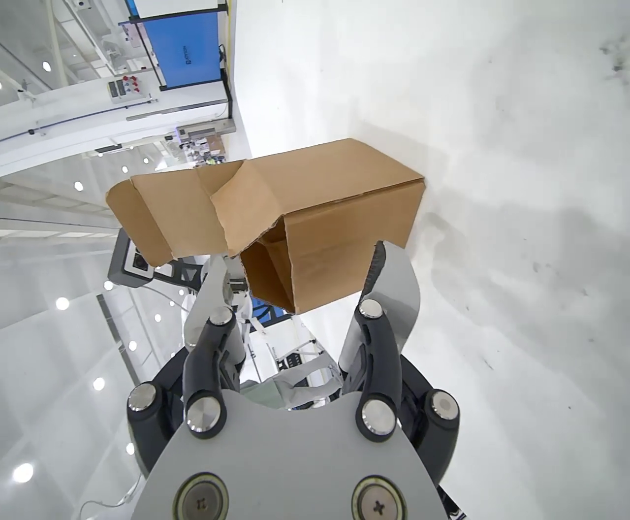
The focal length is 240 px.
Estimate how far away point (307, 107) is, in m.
0.23
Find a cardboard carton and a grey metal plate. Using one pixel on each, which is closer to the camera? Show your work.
Cardboard carton: at (305, 217), depth ≈ 10.9 cm
Grey metal plate: at (281, 463), depth ≈ 5.2 cm
Compare the depths: 5.2 < 10.9
Answer: grey metal plate
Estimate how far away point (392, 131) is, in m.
0.13
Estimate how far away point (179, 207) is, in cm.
16.7
